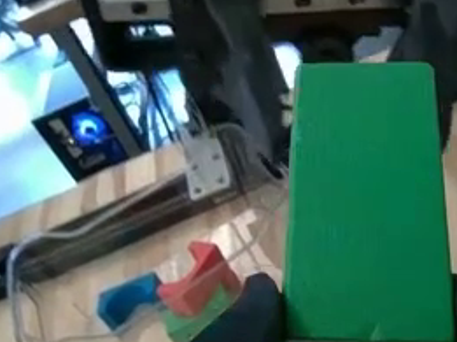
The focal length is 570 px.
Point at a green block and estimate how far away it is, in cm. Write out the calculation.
Location: (366, 272)
Edge pixels: (289, 218), (445, 214)
Apparent size = sqrt((445 - 289)^2 + (218 - 214)^2) = 156 px
Real size ≈ 2.9 cm
Depth = focal length * real size / apparent size = 570 * 2.9 / 156 = 10.6 cm
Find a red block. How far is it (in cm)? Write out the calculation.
Location: (184, 293)
Edge pixels: (165, 302), (224, 261)
Apparent size = sqrt((224 - 165)^2 + (302 - 261)^2) = 72 px
Real size ≈ 6.2 cm
Depth = focal length * real size / apparent size = 570 * 6.2 / 72 = 49.1 cm
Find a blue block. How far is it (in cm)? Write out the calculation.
Location: (133, 293)
Edge pixels: (101, 316), (158, 280)
Apparent size = sqrt((158 - 101)^2 + (316 - 280)^2) = 67 px
Real size ≈ 6.4 cm
Depth = focal length * real size / apparent size = 570 * 6.4 / 67 = 54.4 cm
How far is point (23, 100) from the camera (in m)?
3.758
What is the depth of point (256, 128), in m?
0.172
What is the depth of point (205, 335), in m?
0.079
